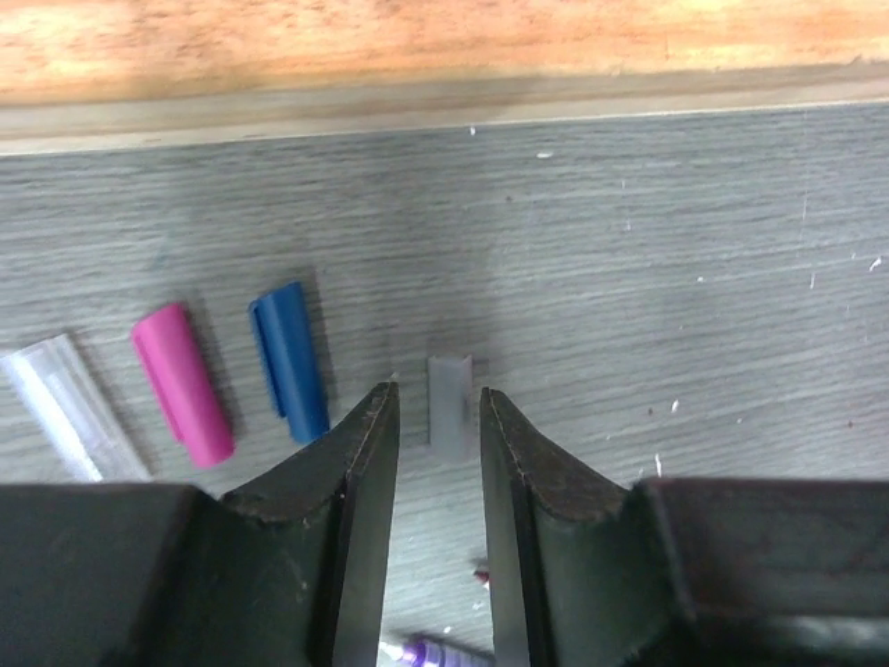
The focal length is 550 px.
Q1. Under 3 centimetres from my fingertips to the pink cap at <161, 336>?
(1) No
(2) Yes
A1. (1) No

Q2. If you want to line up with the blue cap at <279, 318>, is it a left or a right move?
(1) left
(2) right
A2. (1) left

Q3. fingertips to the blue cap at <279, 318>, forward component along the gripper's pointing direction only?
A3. 0.7 centimetres

